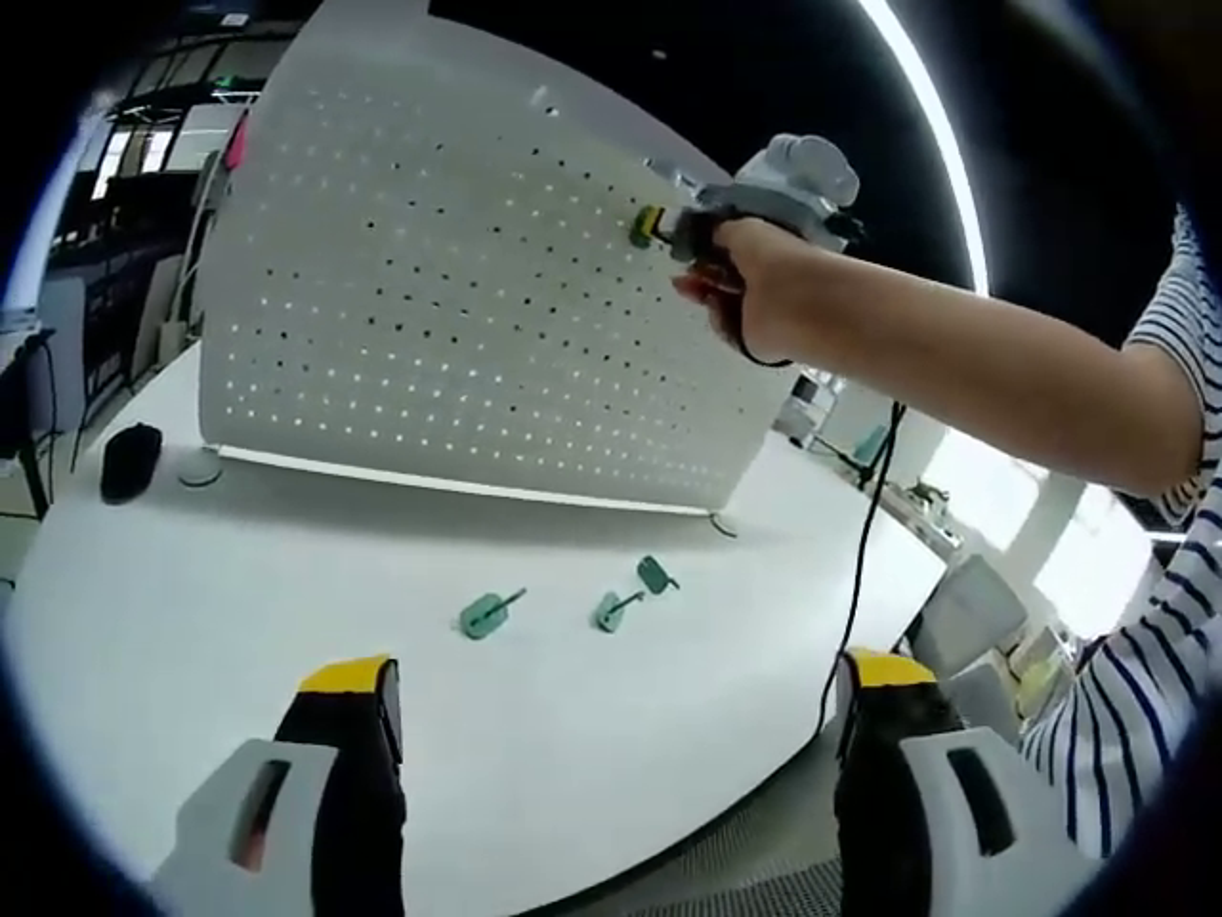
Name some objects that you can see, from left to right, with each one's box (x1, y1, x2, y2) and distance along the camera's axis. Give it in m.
1. white pegboard: [199, 48, 792, 508], 0.274 m
2. green plastic hook: [458, 588, 527, 640], 0.273 m
3. green plastic hook: [594, 590, 645, 632], 0.337 m
4. green plastic hook: [636, 556, 680, 596], 0.407 m

